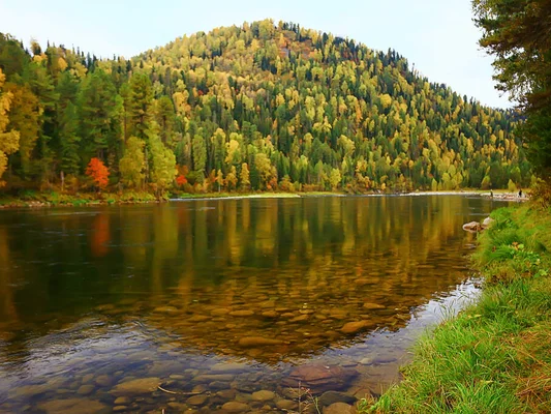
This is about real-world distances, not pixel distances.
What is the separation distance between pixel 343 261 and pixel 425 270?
12.0ft

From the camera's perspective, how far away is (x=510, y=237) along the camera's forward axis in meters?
16.8

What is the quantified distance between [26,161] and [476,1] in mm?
64307

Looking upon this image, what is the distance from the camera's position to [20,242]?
2550 cm

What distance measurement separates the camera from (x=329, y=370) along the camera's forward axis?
7.62m

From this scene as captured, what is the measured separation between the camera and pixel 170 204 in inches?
2926

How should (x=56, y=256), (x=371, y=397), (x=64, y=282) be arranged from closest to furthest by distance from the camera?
(x=371, y=397) → (x=64, y=282) → (x=56, y=256)

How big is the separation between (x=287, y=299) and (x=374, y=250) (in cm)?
1057

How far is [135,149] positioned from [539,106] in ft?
248

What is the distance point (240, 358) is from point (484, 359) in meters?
4.35

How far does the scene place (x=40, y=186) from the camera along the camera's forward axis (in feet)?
223

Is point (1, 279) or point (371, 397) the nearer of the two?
point (371, 397)

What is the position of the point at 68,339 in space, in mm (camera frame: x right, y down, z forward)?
(-4567, 2937, 9392)

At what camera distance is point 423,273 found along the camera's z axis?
16.2 metres

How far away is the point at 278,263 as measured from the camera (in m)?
18.8

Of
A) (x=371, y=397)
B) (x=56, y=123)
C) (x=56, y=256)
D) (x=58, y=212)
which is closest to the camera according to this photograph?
(x=371, y=397)

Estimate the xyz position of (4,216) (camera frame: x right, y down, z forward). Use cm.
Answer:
(-2834, 103, 4452)

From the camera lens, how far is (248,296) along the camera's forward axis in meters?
13.1

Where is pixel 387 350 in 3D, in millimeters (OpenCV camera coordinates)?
(2243, 2875, 8506)

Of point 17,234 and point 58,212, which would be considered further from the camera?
point 58,212

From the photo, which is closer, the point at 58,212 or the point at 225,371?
the point at 225,371

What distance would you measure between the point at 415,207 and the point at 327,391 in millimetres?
66190

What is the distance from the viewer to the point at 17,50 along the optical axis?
75434 millimetres
